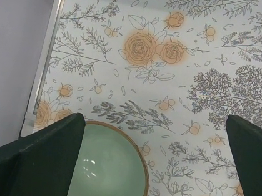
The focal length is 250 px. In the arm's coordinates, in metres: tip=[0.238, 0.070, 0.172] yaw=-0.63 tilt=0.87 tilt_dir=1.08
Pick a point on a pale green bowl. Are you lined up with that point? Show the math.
Pale green bowl: pixel (103, 178)
Spot straight below the gripper: (177, 101)
Error right in the picture ≈ -0.087 m
Error up in the picture ≈ -0.094 m
Picture right, in the arm's axes = (cos(yaw), sin(yaw)) = (cos(-0.63), sin(-0.63)) = (0.808, -0.589)
Picture up, in the arm's axes = (-sin(yaw), cos(yaw)) = (0.589, 0.808)
Move = error right * picture right + error up * picture up = -0.087 * (0.808, -0.589) + (-0.094) * (0.589, 0.808) = (-0.126, -0.025) m
Target = tip + move = (0.238, 0.070) + (-0.126, -0.025) = (0.112, 0.045) m
Distance to move = sqrt((-0.126)^2 + (-0.025)^2) = 0.128 m
Lined up (within 0.02 m)? 0.128 >= 0.02, so no
